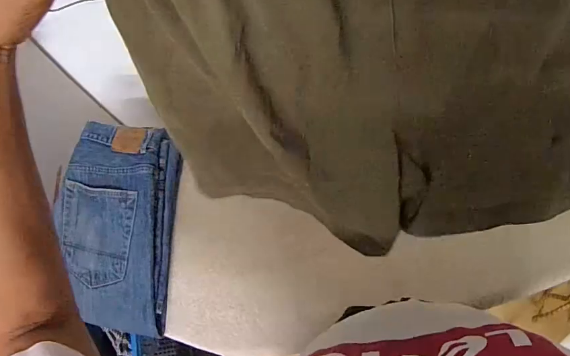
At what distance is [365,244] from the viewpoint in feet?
1.382

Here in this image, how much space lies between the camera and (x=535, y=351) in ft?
0.720

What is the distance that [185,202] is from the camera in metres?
0.676

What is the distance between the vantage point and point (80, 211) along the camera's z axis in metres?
0.688

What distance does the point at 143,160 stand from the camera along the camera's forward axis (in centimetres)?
68.6

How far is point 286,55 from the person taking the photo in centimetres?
24.5

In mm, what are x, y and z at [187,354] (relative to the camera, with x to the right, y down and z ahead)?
(-279, 483, 1038)

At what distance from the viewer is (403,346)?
0.935 feet

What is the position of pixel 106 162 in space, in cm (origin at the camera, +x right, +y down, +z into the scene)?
(-32.5, -1.9, 70.2)

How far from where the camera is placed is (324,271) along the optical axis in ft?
2.007

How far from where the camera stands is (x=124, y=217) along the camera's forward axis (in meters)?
0.673
